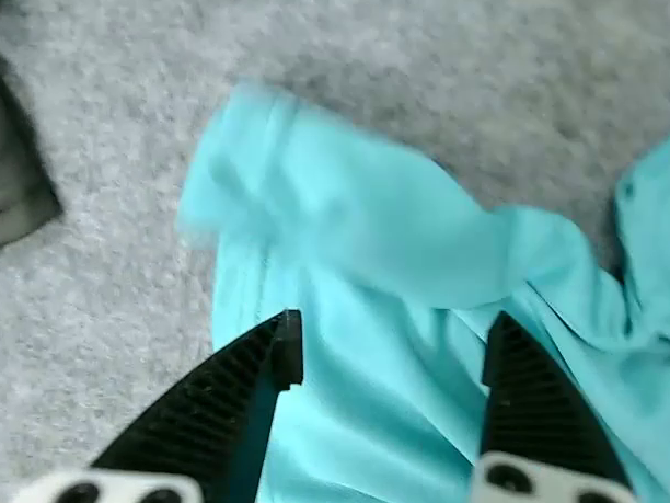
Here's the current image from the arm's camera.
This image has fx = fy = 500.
**Question:** 20cm — is the point at x=518, y=392 closer than that to the camera?
A. Yes B. No
**Answer:** A.

**Question:** distance from camera to the point at x=339, y=233?
A. 18cm B. 30cm
**Answer:** A.

**Question:** So which is further, the point at x=612, y=271 or the point at x=264, y=335?
A. the point at x=612, y=271 B. the point at x=264, y=335
**Answer:** A.

**Question:** How far back from the lens is the point at x=270, y=189?
A. 17cm B. 27cm
**Answer:** A.

**Question:** What distance separates the point at x=13, y=229 from the camera?
A. 12cm B. 19cm
**Answer:** B.

